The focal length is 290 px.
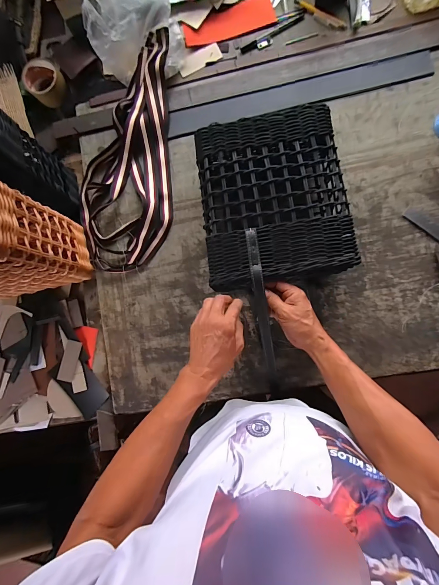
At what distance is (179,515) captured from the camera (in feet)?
0.819

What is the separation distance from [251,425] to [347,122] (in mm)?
643

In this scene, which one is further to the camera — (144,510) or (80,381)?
(80,381)

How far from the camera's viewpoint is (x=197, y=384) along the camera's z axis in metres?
0.405

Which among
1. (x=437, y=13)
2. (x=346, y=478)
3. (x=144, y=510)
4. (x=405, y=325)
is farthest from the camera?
(x=437, y=13)

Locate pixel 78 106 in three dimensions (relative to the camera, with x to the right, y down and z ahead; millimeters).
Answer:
(-357, -471, 723)

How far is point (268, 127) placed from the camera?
0.507m

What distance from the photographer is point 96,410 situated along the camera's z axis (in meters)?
0.640

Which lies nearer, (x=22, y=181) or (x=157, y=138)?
(x=22, y=181)

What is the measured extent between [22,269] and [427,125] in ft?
2.758

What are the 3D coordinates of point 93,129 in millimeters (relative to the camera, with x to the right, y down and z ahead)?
(-308, -399, 697)

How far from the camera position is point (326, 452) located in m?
0.308

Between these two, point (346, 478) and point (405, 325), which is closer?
point (346, 478)

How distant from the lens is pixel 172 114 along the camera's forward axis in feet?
2.177

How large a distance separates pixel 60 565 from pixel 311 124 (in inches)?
26.38

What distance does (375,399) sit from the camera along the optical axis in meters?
0.381

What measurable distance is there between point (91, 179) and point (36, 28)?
493mm

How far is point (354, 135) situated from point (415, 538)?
26.45 inches

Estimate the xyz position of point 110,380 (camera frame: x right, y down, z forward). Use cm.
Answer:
(-23.9, 19.3, 62.8)

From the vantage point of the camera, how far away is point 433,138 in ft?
1.955

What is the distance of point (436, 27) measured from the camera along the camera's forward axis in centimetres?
60.5

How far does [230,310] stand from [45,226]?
359 millimetres

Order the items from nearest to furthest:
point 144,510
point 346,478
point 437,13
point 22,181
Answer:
point 346,478 < point 144,510 < point 22,181 < point 437,13
